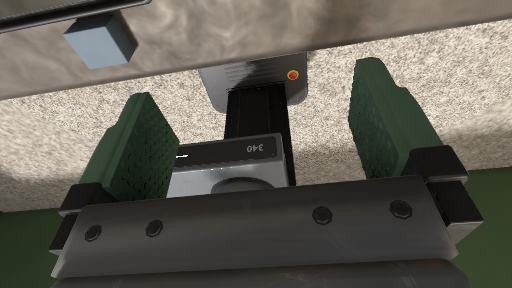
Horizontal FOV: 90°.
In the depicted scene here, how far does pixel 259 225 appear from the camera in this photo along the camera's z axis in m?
0.063

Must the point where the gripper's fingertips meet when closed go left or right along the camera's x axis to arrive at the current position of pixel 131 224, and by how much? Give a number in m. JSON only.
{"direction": "left", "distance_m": 0.033}

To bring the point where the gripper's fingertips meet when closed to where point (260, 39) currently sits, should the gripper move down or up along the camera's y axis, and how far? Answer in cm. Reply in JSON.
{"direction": "up", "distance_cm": 17.6}

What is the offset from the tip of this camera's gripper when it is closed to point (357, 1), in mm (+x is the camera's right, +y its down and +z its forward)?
(171, -219, 299)

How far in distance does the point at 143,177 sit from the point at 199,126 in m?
1.635

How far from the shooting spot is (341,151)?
1.917 m

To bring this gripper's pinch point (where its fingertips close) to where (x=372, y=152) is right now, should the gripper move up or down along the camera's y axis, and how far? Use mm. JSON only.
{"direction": "down", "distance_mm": 22}

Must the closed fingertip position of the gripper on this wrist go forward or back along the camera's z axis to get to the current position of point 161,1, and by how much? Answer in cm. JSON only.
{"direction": "forward", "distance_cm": 29.9}

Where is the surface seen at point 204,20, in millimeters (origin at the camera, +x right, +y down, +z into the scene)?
(-91, -218, 453)

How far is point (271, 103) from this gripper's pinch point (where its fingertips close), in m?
0.947

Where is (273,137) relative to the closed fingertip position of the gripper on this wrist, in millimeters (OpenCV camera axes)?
(39, 5, 422)

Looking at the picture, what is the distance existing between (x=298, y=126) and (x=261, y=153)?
1.216m

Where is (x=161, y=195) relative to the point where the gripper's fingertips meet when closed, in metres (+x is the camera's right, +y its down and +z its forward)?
(-0.044, 0.044, -0.007)

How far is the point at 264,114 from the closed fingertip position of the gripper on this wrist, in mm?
897

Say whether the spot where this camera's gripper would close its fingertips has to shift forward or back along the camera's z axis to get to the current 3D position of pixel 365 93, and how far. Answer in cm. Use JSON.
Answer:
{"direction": "back", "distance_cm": 3.1}

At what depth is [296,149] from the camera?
189.8 centimetres

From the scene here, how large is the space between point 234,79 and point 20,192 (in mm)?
2560

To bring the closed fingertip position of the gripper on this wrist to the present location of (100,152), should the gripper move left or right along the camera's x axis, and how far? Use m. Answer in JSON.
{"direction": "left", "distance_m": 0.059}

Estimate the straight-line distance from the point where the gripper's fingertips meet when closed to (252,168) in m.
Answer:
0.406

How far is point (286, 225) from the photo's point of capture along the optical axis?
0.202 ft
